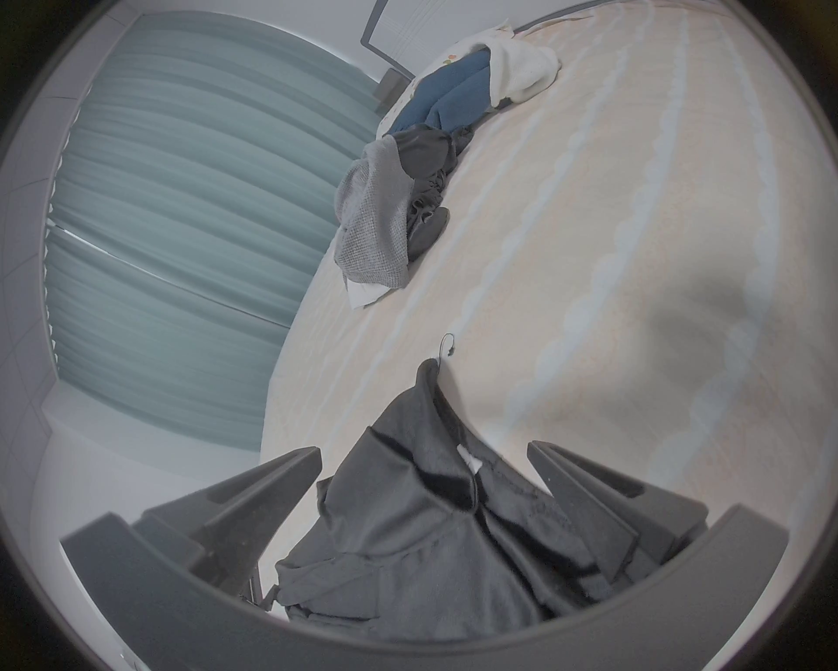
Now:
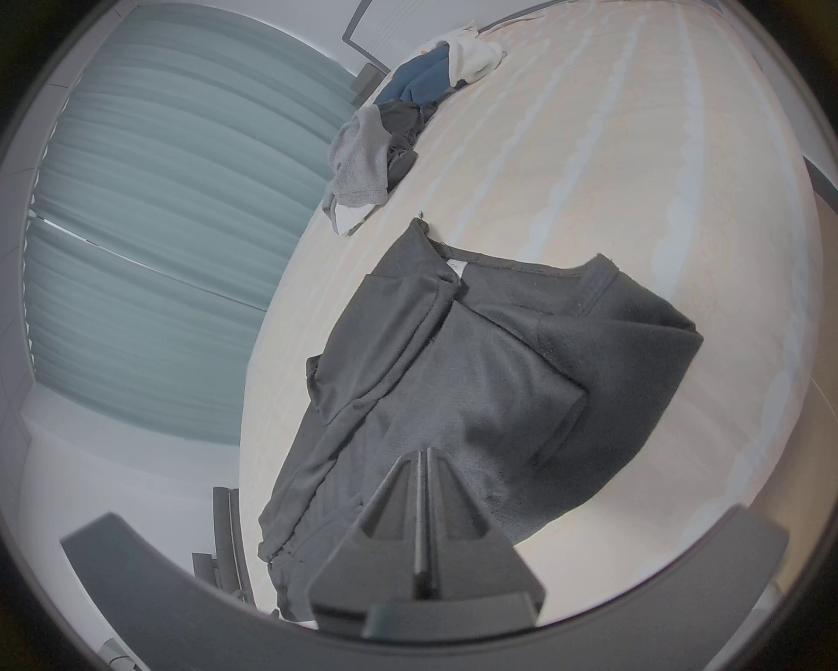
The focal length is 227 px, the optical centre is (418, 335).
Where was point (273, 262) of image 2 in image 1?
[292, 278]
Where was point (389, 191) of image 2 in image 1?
[411, 267]
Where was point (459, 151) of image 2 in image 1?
[513, 243]
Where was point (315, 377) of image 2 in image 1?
[324, 503]
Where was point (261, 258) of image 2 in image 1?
[280, 274]
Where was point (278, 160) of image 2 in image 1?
[296, 172]
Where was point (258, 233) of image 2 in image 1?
[276, 248]
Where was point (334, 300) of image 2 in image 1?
[345, 398]
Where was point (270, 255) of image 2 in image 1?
[288, 269]
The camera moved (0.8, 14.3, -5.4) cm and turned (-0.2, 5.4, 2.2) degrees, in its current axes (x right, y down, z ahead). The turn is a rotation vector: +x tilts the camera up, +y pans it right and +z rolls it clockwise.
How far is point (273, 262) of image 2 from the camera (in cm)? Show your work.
Match in image 1: (292, 278)
Lens distortion: too large to triangulate
Estimated depth ~ 135.0 cm
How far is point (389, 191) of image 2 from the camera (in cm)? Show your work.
Match in image 1: (411, 267)
Lens distortion: too large to triangulate
Estimated depth ~ 32.5 cm
